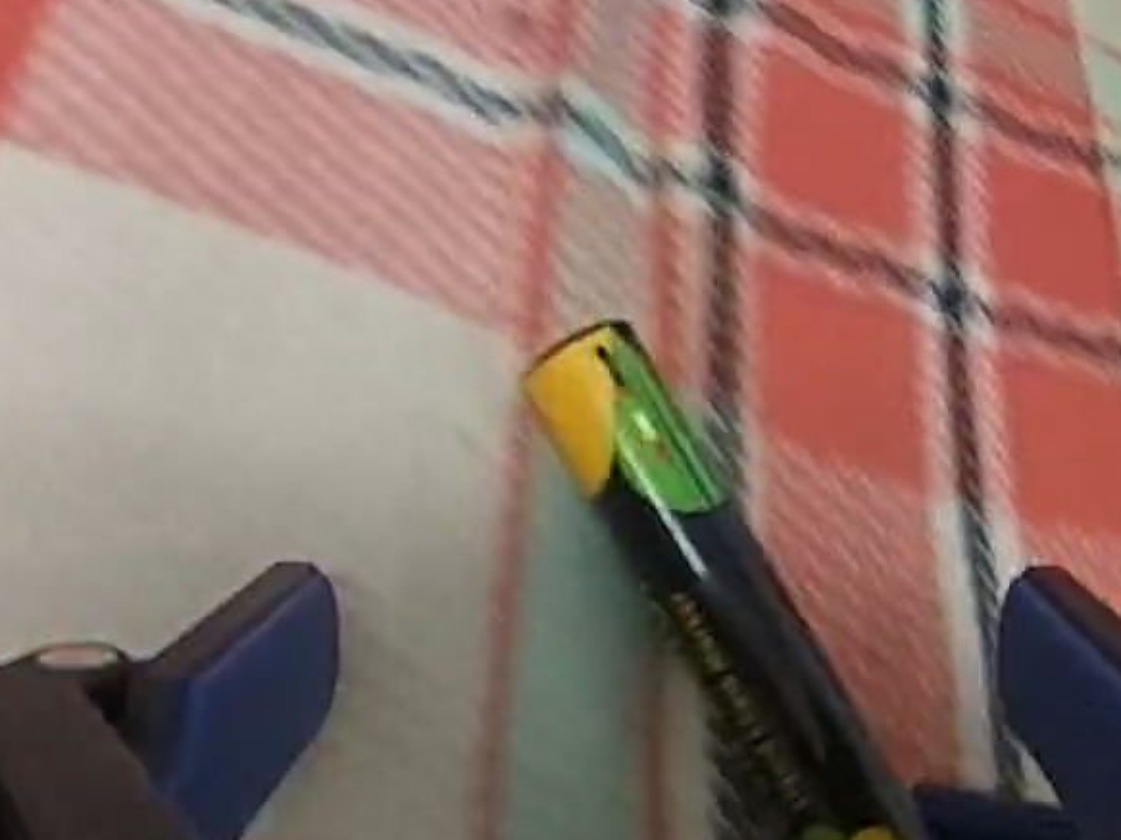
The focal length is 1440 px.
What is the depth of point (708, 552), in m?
0.17
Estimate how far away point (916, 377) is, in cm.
22.8
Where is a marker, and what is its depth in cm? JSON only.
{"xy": [631, 454], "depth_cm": 17.3}
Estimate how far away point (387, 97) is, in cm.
20.8
